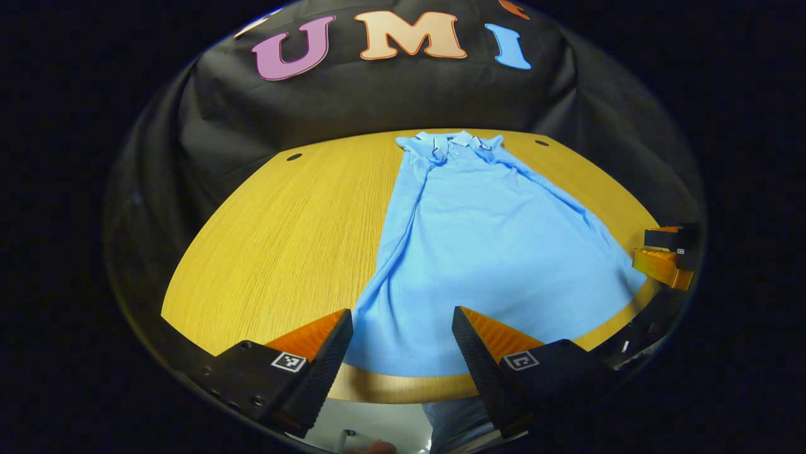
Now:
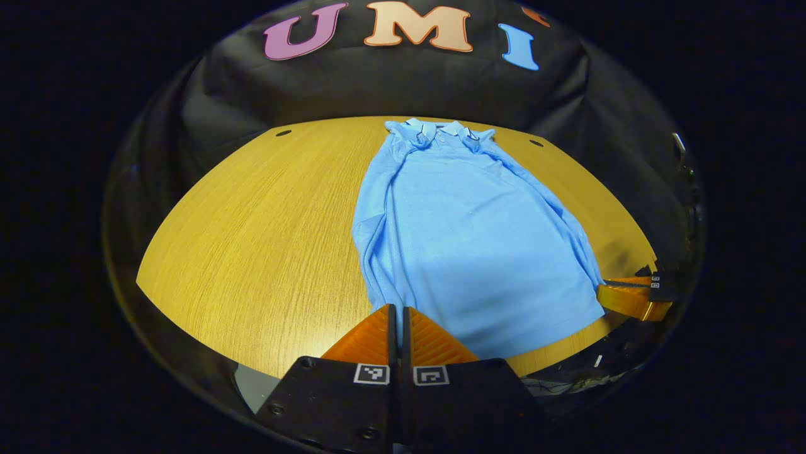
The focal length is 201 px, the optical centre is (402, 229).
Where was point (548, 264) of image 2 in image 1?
[572, 266]
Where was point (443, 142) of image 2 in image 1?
[458, 155]
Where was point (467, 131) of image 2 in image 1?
[477, 140]
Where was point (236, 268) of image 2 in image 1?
[281, 303]
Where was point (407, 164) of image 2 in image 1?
[429, 183]
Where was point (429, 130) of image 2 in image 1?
[441, 144]
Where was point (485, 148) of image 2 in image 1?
[498, 157]
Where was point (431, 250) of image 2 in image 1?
[472, 266]
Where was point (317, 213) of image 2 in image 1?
[355, 241]
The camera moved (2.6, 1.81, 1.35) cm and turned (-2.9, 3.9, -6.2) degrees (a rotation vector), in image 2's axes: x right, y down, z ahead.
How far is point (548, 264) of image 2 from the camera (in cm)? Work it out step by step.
Same point in image 1: (572, 266)
Lens distortion: too large to triangulate
Depth ≈ 17.2 cm
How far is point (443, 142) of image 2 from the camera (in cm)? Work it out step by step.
Same point in image 1: (458, 155)
Lens distortion: too large to triangulate
Depth ≈ 37.5 cm
